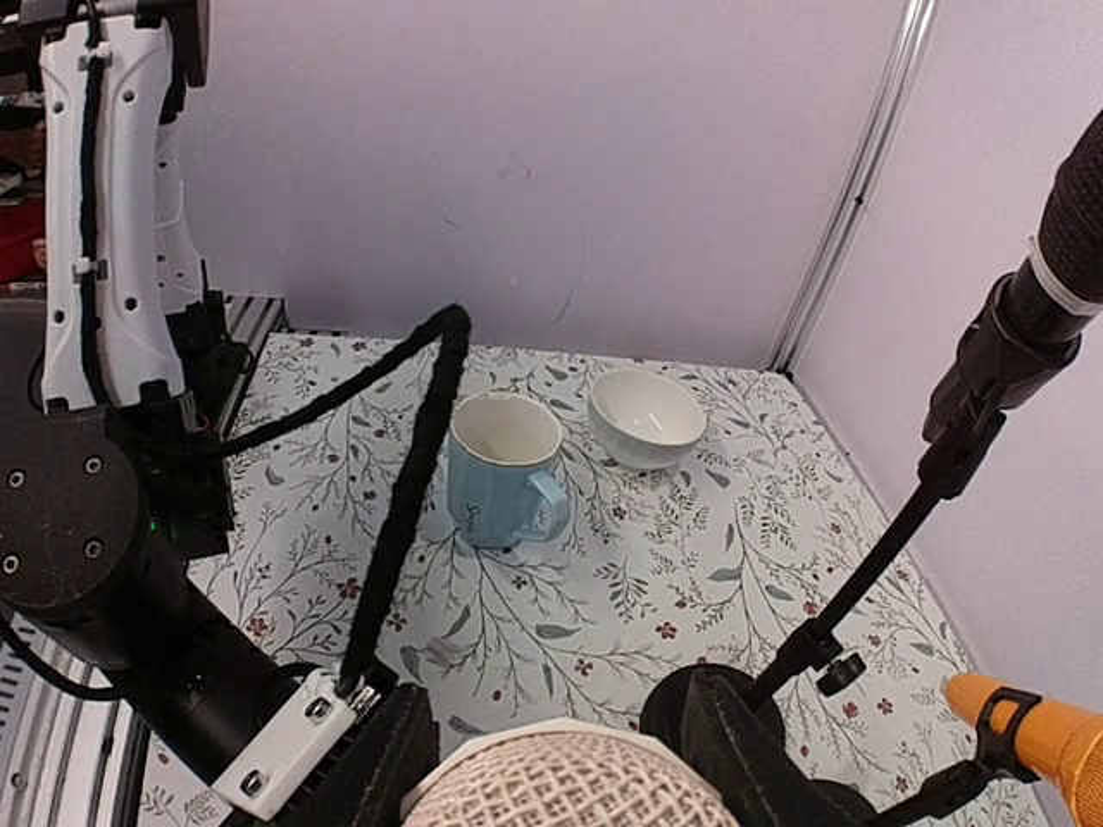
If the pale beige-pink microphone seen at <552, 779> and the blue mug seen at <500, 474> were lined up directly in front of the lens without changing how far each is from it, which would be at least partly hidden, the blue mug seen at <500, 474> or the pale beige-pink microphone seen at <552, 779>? the blue mug
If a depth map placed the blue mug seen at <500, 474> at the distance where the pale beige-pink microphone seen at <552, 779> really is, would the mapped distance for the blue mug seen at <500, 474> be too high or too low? too low
